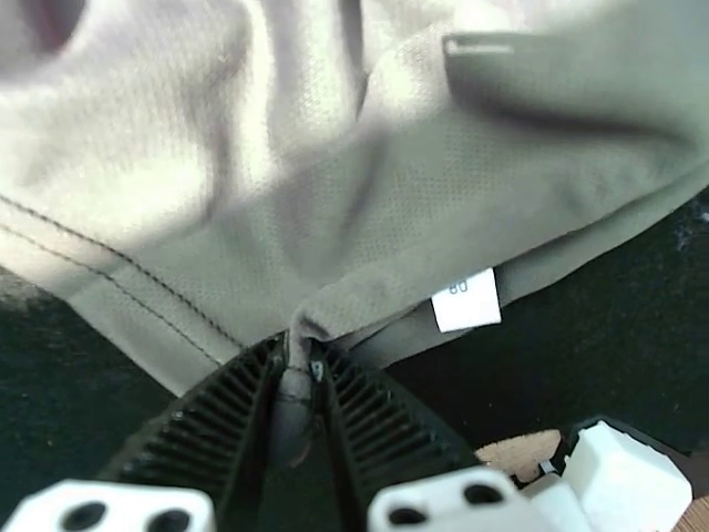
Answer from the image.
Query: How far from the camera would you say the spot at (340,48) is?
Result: About 10.7 cm.
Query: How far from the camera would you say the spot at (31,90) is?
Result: About 10.2 cm.
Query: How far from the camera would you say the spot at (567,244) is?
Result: About 13.1 cm.
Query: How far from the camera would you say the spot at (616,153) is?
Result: About 12.0 cm.
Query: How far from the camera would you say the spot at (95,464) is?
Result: About 16.5 cm.
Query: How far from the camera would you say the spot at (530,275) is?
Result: About 13.4 cm.
